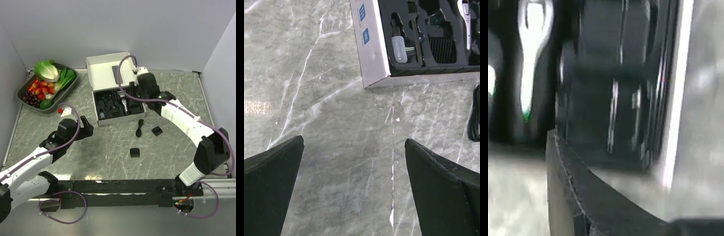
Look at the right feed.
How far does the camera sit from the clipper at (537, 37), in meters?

Looks like 0.298 m.

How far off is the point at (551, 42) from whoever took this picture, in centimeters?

Depth: 29.9 cm.

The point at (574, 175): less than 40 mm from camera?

No.

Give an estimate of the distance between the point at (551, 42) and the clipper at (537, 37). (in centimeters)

About 1.0 cm, straight-line.

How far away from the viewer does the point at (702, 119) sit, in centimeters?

It's about 35.7 cm away.

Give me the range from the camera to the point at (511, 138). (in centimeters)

I'd say 29.4 cm.

